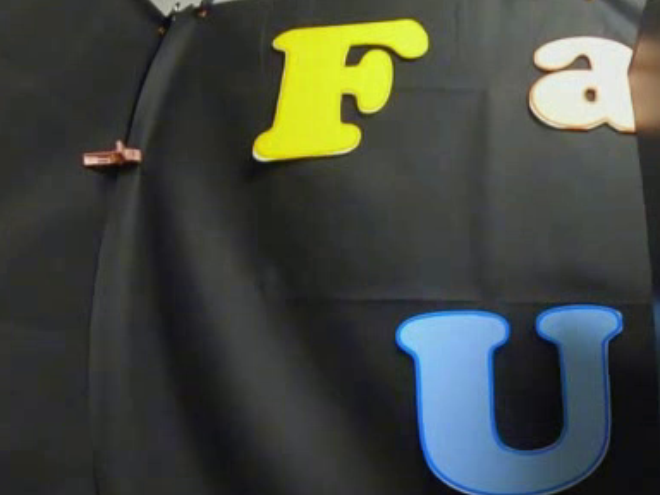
the surface at (595, 47) distance from viewpoint: 87.8 centimetres
depth of the surface at (547, 136): 83.4 centimetres
true distance the surface at (437, 124) to the surface at (523, 102): 15.4 centimetres
the surface at (198, 52)–the surface at (595, 47) distance: 75.8 centimetres
the surface at (523, 102) observed depth: 86.6 centimetres
farther item, the surface at (198, 52) vs the surface at (146, 291): the surface at (198, 52)
the surface at (389, 344) range from camera: 76.6 centimetres
camera range to the surface at (437, 124): 87.6 centimetres
